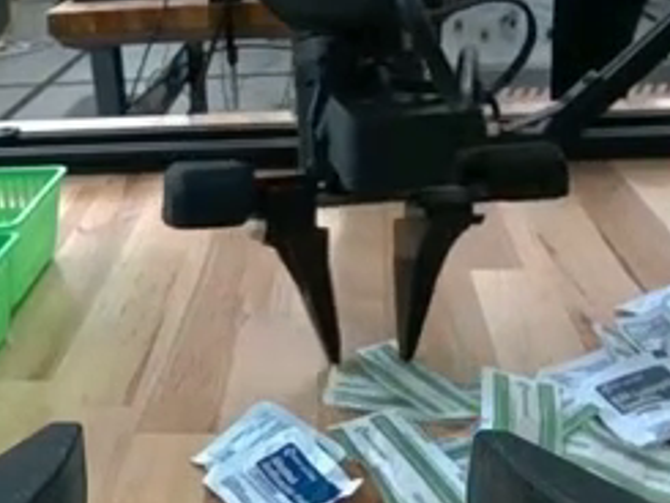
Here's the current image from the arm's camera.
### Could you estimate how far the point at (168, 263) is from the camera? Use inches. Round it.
around 23 in

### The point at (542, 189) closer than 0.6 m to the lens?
yes

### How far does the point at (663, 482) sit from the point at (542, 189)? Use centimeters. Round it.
around 16 cm

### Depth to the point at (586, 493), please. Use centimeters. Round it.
around 9 cm

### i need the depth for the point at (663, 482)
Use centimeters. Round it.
around 37 cm

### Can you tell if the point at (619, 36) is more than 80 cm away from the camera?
yes

